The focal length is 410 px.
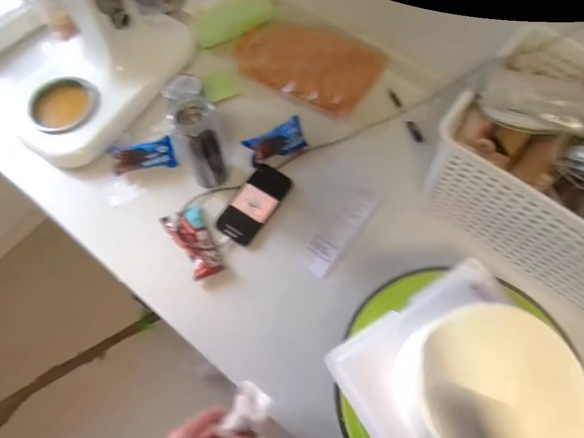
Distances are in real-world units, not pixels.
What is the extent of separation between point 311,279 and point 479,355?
0.330 meters

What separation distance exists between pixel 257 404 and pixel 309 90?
54.7 centimetres

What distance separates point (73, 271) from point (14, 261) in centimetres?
18.1

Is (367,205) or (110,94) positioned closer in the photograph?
(367,205)

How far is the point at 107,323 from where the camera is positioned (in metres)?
1.570

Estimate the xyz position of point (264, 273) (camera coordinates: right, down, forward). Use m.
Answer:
(-0.046, 0.091, 0.693)

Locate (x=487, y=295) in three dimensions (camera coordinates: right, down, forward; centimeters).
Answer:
(23.7, 9.2, 50.1)

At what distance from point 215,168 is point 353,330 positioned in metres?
0.380

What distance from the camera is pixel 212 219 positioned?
2.338ft

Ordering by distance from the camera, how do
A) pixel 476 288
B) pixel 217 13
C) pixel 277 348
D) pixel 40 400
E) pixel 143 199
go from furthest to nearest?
pixel 40 400, pixel 217 13, pixel 143 199, pixel 277 348, pixel 476 288

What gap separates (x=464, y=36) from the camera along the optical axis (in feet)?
2.364

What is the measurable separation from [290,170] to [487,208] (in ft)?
1.088

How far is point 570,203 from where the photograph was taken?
0.546 metres

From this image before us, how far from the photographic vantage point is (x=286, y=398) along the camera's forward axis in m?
0.660

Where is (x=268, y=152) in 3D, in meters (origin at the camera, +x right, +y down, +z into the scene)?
(-0.042, -0.119, 0.745)

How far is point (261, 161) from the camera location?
745 mm

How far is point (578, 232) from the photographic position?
0.496 meters

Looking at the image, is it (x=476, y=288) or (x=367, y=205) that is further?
(x=367, y=205)

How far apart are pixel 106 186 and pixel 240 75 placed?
0.337 m

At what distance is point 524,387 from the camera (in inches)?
15.02

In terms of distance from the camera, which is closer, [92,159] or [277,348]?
[277,348]

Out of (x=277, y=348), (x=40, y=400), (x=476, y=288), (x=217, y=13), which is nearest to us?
(x=476, y=288)

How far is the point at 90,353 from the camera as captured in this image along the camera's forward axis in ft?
4.684
